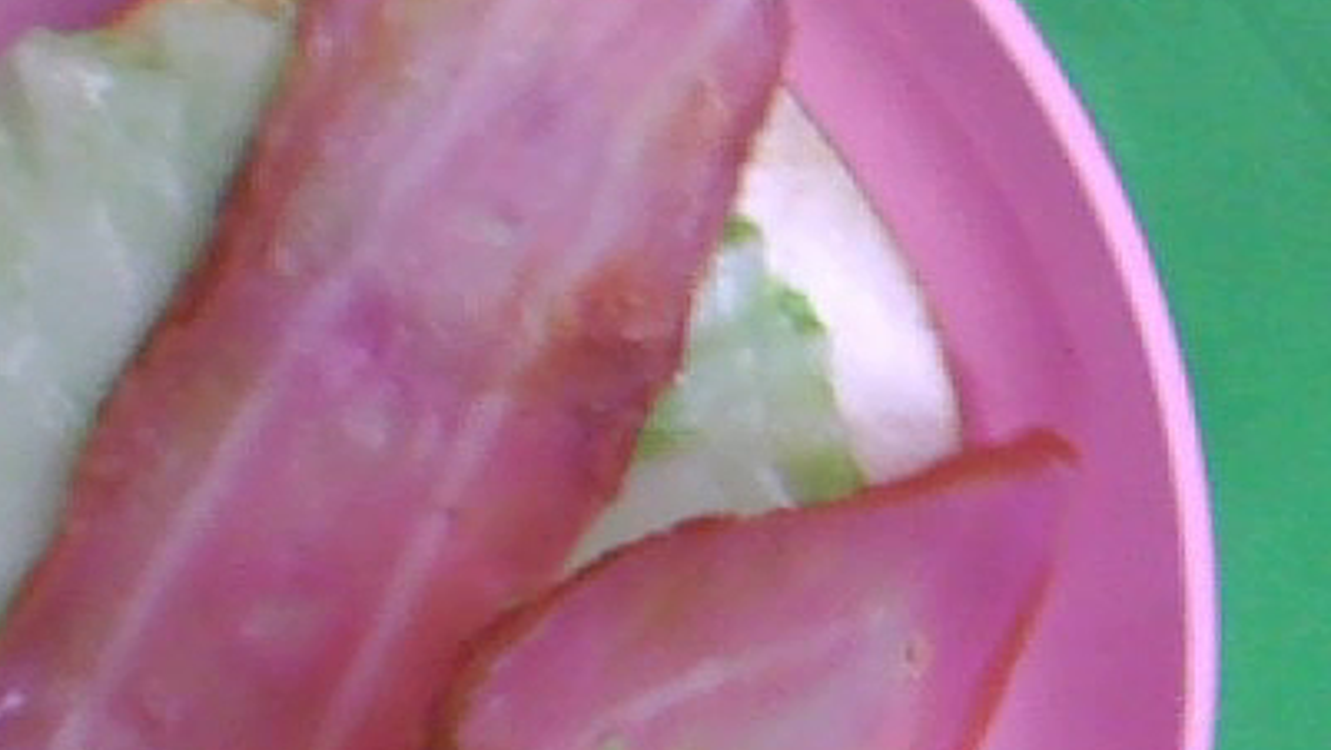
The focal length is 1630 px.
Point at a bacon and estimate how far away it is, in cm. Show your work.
Pixel: (370, 436)
Endpoints: (94, 433), (462, 640)
Size in the image = sqrt((462 - 94)^2 + (640 - 433)^2) = 422 px
Actual size ≈ 3.8 cm
Distance from the camera = focal length * actual size / size in the image = 1630 * 3.8 / 422 = 14.7 cm
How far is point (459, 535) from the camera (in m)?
0.149
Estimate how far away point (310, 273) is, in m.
0.146
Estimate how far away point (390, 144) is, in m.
0.147
